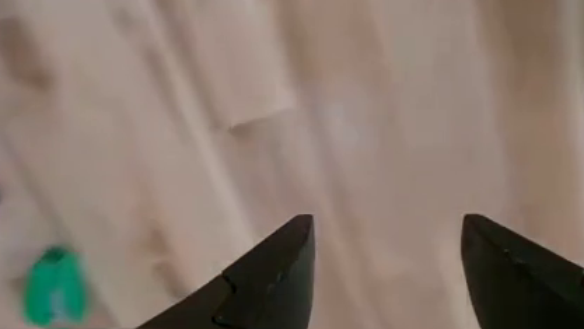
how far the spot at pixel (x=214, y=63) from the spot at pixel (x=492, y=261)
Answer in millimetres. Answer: 157 millimeters
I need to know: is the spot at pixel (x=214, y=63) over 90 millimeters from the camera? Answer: yes
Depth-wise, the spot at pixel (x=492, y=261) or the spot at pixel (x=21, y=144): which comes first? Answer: the spot at pixel (x=492, y=261)
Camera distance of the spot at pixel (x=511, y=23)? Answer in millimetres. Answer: 188 millimeters
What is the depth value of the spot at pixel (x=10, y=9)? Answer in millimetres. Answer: 207 millimeters
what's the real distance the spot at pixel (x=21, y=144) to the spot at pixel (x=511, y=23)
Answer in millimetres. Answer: 233 millimeters
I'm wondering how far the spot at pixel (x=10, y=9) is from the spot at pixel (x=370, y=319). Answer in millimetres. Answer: 228 millimeters
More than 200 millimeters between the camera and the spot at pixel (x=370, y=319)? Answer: yes
